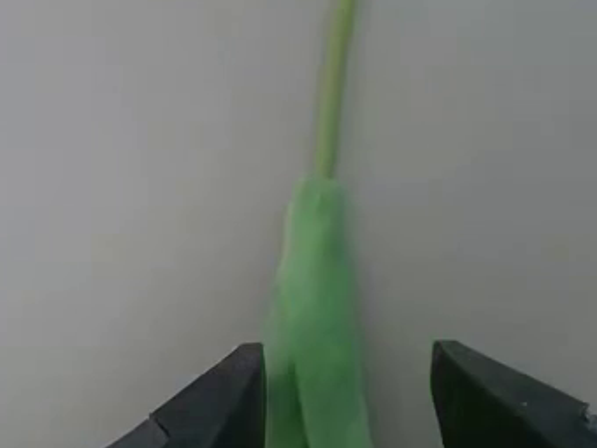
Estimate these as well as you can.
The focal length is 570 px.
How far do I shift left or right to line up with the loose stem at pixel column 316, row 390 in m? 0.005 metres to the left
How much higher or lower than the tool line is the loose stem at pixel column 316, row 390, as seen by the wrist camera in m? 0.007 metres down
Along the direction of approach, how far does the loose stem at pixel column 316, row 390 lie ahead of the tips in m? 0.005 metres
